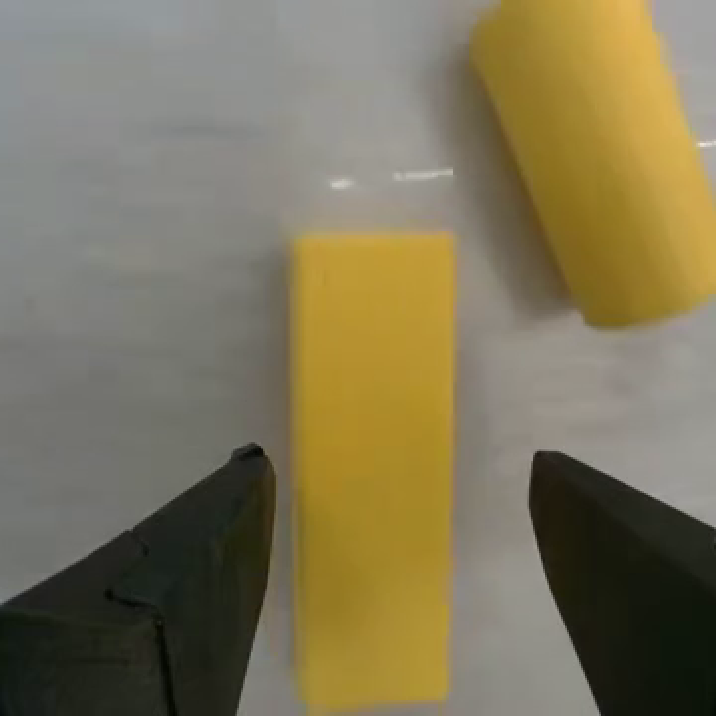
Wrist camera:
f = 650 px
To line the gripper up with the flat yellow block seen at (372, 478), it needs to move 0.6 centimeters to the left.
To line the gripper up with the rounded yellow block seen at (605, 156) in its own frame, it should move 3.2 centimeters to the right and 5.1 centimeters up.
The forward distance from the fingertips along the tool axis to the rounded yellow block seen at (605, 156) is 1.3 centimeters.
